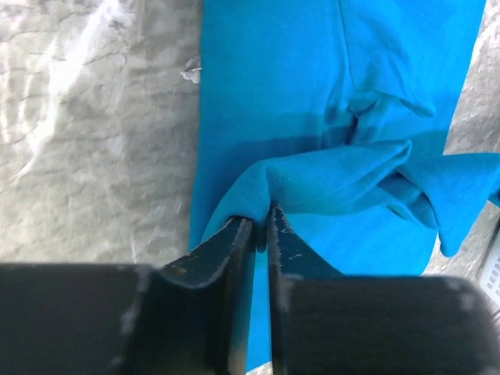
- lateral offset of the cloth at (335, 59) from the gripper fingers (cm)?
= right by 3.6
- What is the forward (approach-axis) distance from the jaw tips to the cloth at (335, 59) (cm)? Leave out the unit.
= 7.6
